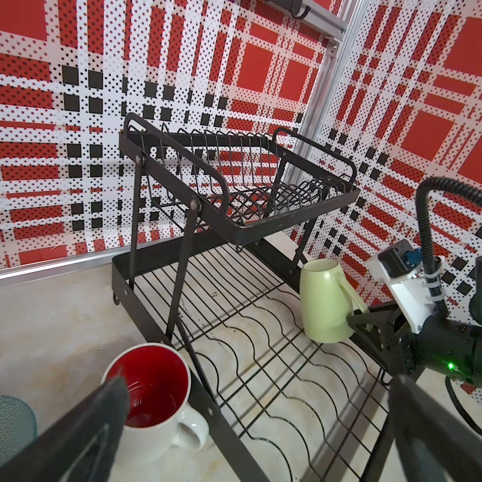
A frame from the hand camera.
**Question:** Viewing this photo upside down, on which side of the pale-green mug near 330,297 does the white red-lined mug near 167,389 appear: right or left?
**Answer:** Right.

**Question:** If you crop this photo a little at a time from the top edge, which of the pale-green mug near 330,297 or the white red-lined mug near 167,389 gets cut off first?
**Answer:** The pale-green mug.

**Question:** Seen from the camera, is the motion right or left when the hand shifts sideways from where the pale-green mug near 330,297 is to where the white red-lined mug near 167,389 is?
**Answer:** Left.

